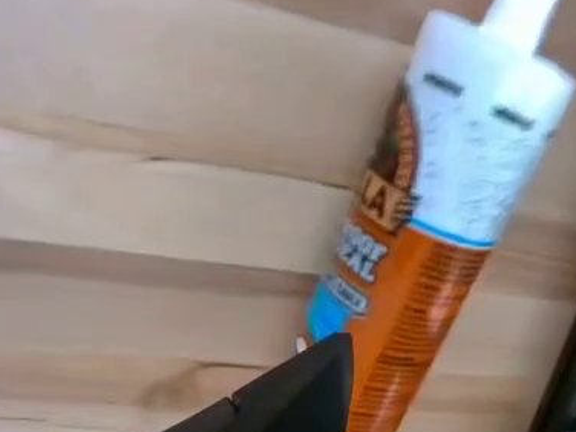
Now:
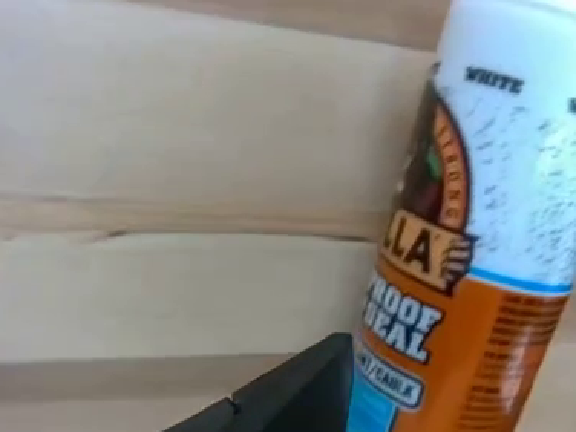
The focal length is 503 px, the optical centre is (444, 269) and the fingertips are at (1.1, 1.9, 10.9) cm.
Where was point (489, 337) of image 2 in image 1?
[420, 271]
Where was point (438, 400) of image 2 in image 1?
[378, 312]
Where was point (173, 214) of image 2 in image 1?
[201, 149]
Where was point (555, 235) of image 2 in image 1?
[476, 203]
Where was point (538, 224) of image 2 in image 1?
[465, 194]
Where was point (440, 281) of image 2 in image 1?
[389, 225]
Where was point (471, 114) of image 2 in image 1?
[424, 106]
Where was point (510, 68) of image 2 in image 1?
[456, 77]
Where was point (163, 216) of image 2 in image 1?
[193, 150]
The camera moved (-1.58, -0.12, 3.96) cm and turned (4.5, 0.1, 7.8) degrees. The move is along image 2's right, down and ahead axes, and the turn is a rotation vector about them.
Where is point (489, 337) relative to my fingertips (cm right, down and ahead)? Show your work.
In image 1: (420, 271)
Lens distortion: small
Corrected for the turn = (420, 271) rotated by (-4.5, -0.1, -7.8) degrees = (422, 314)
Parallax in x = 422 - 489 = -67 px
Pixels from centre = 422 - 444 = -22 px
Depth = (focal length · move right - pixels from centre · move ahead) / parallax = (503 · (-1.58) - (-22) · 3.96) / (-67) = (-794.74 - (-87.12)) / (-67) = -707.62 / (-67) = 10.6 cm
Right of the camera = (x - centre x) · depth / focal length = (489 - 444) · 10.6 / 503 = 0.9 cm
Down from the camera = (y - centre y) · depth / focal length = (337 - 269) · 10.6 / 503 = 1.4 cm
From the fingertips = (right, down, depth) - fingertips = (0.9, 1.4, 10.6) - (1.1, 1.9, 10.9) = (-0.2, -0.5, -0.3) cm
If I closed now, would that point be between the fingertips? yes
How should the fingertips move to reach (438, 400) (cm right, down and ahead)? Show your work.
In image 1: (378, 312)
Lens distortion: small
Corrected for the turn = (378, 312) rotated by (-4.5, -0.1, -7.8) degrees = (386, 361)
Parallax in x = 386 - 438 = -52 px
Pixels from centre = 386 - 444 = -58 px
Depth = (focal length · move right - pixels from centre · move ahead) / parallax = (503 · (-1.58) - (-58) · 3.96) / (-52) = (-794.74 - (-229.68)) / (-52) = -565.06 / (-52) = 10.9 cm
Right of the camera = (x - centre x) · depth / focal length = (438 - 444) · 10.9 / 503 = -0.1 cm
Down from the camera = (y - centre y) · depth / focal length = (400 - 269) · 10.9 / 503 = 2.8 cm
From the fingertips = (right, down, depth) - fingertips = (-0.1, 2.8, 10.9) - (1.1, 1.9, 10.9) = (-1.2, 0.9, 0.0) cm
If I closed now, would that point be between the fingertips? yes
